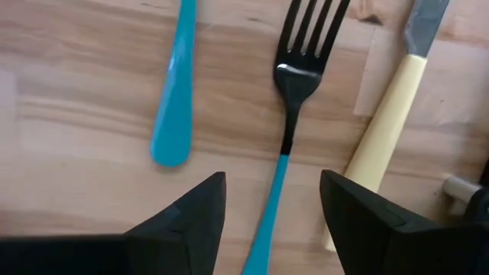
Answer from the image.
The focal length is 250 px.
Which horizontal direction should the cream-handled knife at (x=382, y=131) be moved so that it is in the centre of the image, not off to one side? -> left
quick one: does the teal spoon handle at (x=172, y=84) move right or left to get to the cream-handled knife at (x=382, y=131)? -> right
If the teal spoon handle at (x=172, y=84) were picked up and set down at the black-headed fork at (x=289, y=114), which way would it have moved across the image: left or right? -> right
